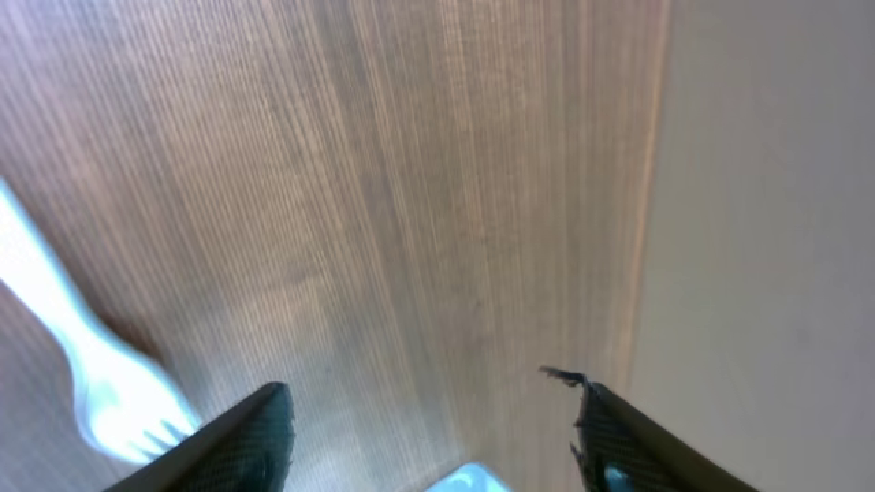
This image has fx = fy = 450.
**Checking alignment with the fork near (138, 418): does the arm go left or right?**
left

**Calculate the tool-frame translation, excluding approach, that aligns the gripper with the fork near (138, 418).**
left 11.8 cm and down 6.5 cm

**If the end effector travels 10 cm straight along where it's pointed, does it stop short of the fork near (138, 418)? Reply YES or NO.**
NO

